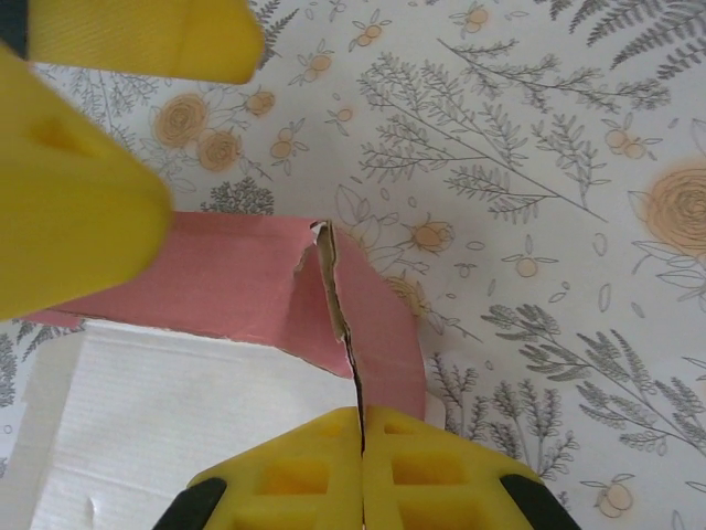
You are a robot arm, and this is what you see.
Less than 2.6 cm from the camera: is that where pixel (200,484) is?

No

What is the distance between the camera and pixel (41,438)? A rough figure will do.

24 cm

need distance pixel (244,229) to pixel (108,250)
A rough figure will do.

4 cm

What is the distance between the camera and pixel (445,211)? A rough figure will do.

22 cm

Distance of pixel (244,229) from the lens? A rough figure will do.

9 cm

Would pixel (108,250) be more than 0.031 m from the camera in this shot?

Yes

